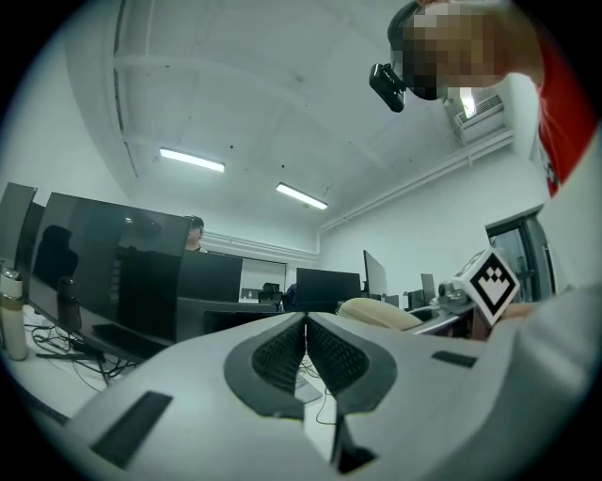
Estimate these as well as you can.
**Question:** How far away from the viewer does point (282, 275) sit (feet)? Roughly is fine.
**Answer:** 13

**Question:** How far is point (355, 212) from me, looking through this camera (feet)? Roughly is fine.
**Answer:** 10

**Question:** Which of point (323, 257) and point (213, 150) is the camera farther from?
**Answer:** point (323, 257)

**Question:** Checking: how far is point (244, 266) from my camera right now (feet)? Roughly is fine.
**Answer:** 11

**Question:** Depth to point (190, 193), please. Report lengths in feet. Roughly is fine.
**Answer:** 9

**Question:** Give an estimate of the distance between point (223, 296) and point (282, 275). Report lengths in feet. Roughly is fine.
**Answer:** 11

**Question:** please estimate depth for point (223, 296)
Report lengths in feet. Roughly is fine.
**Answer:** 2

